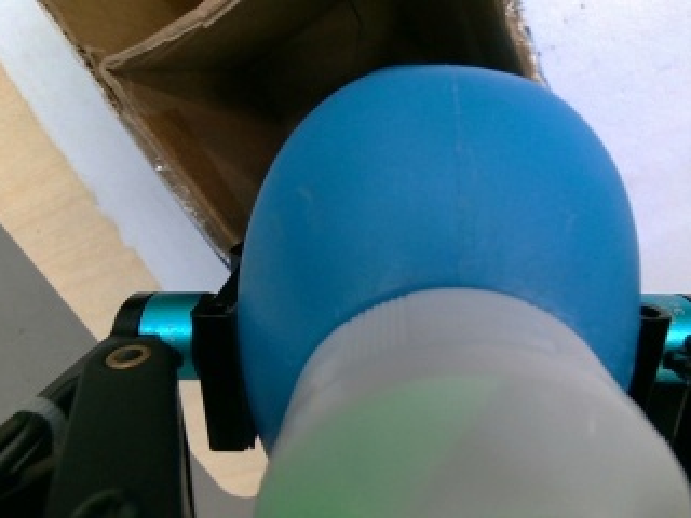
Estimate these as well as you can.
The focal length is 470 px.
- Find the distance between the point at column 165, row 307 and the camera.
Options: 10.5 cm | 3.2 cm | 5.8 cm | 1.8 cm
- 10.5 cm
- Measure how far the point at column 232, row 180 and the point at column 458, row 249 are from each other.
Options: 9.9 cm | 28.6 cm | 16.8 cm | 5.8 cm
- 9.9 cm
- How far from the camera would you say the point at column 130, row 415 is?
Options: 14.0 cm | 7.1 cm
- 7.1 cm
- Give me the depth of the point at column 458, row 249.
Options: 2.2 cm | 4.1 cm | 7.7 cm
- 7.7 cm
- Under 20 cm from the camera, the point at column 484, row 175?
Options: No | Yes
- Yes
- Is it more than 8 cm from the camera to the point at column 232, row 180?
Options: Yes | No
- Yes
